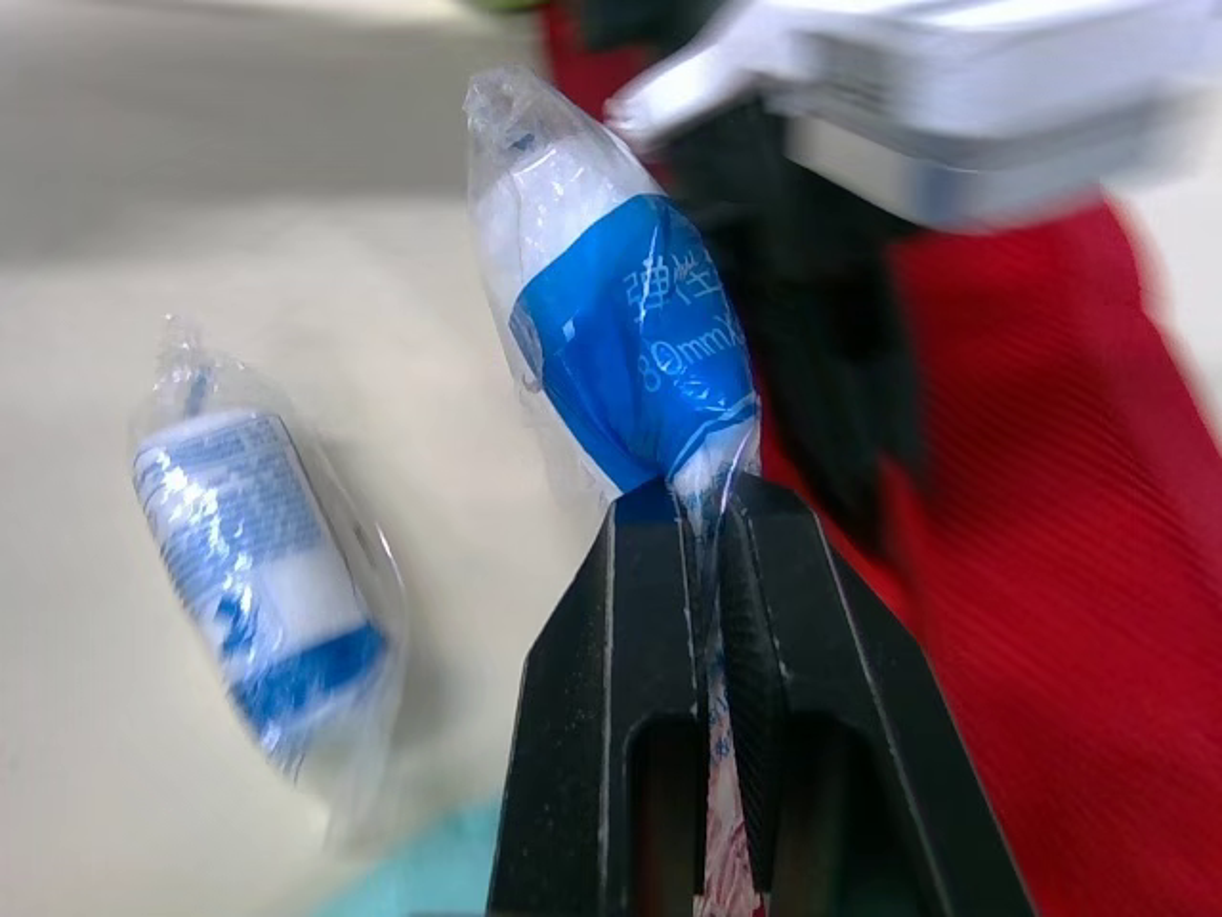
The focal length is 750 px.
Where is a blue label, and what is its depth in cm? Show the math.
Location: (625, 325)
Endpoints: (553, 402), (722, 289)
Span in pixels = √((722 - 553)² + (402 - 289)²) = 203 px
Real span ≈ 2.7 cm
Depth = focal length · real span / span in pixels = 750 · 2.7 / 203 = 10.0 cm
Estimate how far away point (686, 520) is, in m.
0.083
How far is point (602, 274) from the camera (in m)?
0.099
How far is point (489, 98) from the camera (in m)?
0.119
